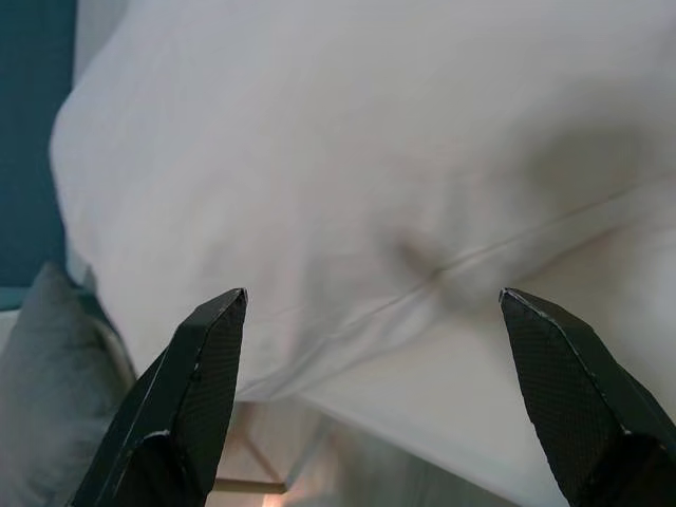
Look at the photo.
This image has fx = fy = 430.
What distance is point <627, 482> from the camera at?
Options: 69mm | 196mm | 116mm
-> 69mm
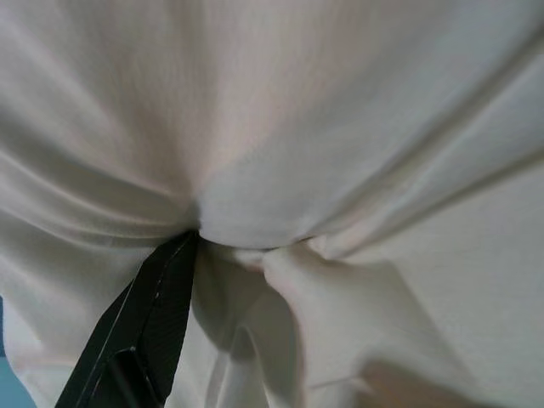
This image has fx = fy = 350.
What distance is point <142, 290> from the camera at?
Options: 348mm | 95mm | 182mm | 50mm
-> 95mm
